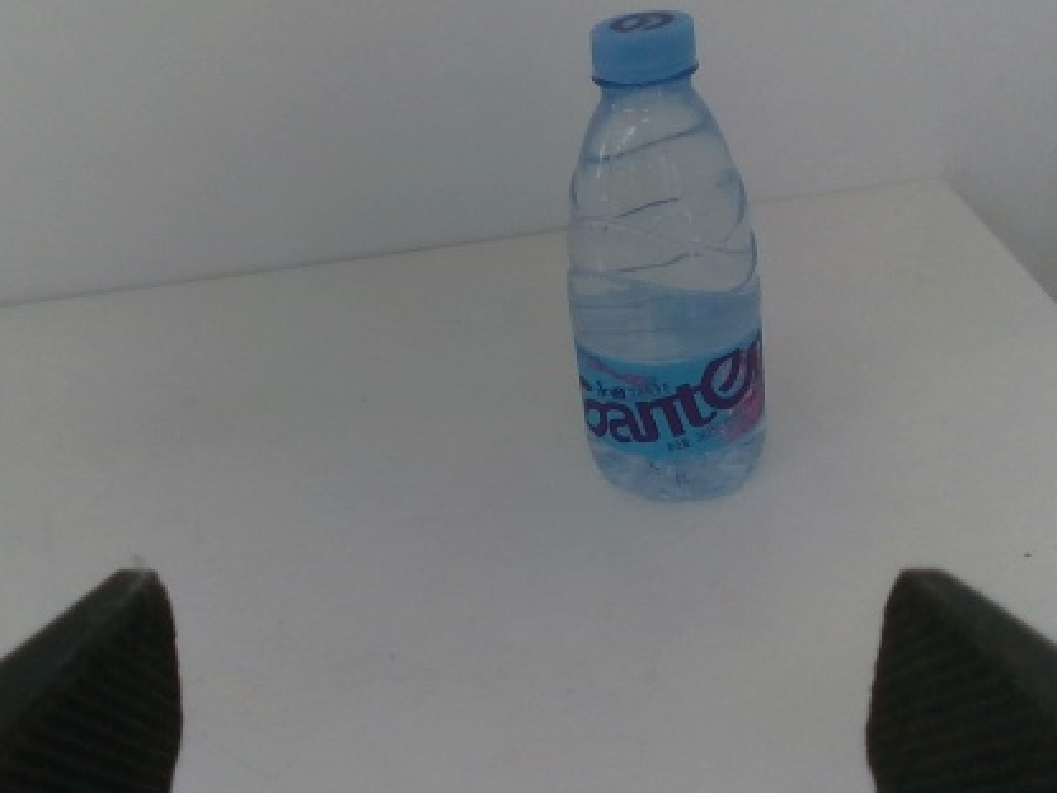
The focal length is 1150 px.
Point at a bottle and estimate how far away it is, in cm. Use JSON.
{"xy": [659, 232], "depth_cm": 36.5}
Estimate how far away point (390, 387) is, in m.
0.514
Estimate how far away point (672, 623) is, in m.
0.359
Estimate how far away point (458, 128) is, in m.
0.607
